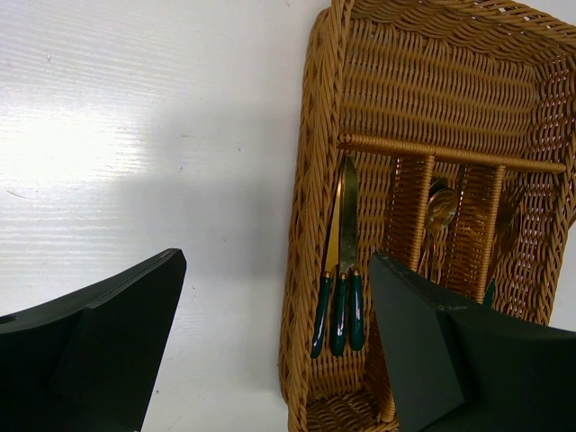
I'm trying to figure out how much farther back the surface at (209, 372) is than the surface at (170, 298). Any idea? approximately 18.5 cm
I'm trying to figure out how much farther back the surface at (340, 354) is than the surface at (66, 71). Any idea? approximately 10.3 cm
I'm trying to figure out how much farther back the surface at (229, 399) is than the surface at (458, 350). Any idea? approximately 26.1 cm
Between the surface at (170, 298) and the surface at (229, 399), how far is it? approximately 24.2 cm
